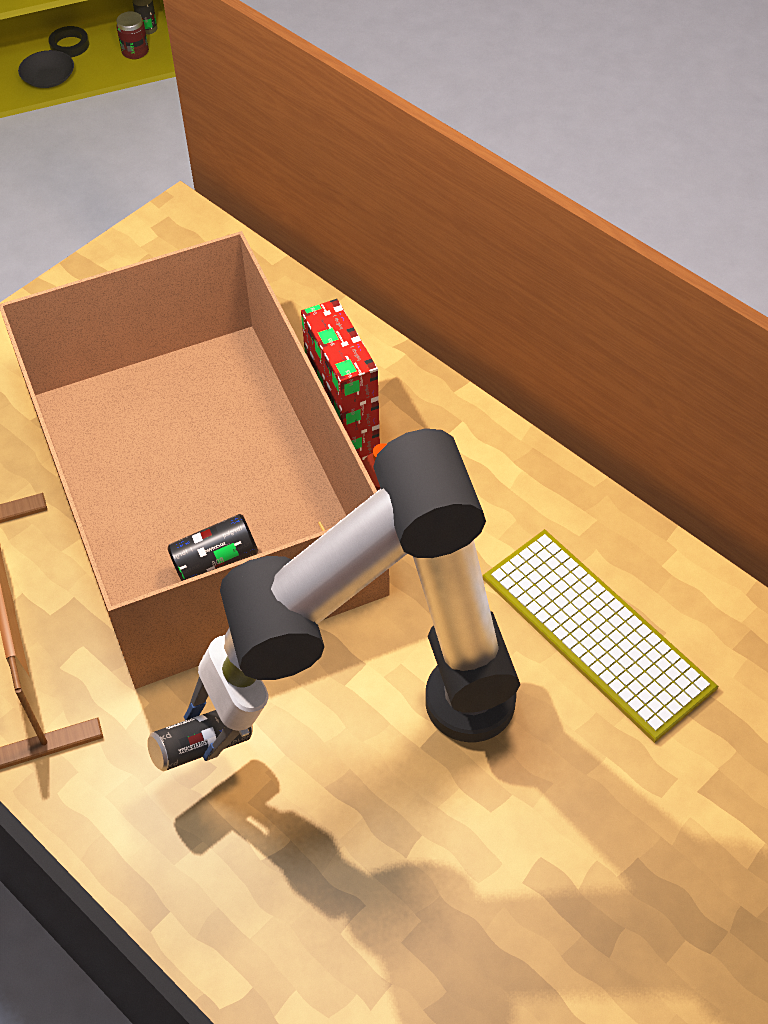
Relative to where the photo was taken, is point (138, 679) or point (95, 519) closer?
point (138, 679)

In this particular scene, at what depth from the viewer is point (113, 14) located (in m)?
3.962

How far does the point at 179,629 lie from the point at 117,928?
41.8cm

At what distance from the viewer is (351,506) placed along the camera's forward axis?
2.119m

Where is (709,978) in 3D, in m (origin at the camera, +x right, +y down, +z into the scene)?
(0.413, 0.592, 1.769)

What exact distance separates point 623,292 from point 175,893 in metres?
1.028

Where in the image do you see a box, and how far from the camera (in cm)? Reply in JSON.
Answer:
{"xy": [344, 372], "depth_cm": 206.6}

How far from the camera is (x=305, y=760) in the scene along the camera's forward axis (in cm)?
194.9

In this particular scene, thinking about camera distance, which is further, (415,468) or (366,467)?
(366,467)

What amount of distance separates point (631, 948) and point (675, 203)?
223.2cm

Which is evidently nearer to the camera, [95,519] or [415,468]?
[415,468]

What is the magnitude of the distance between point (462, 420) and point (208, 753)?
0.755 meters

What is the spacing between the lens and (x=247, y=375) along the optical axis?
2350mm

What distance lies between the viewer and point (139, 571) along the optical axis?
2129 mm

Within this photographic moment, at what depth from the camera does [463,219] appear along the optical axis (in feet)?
6.997

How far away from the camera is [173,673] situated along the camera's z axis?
2025 millimetres

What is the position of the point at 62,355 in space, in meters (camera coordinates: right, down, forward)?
(-0.527, -0.257, 2.286)

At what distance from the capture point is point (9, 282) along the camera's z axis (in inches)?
133.96
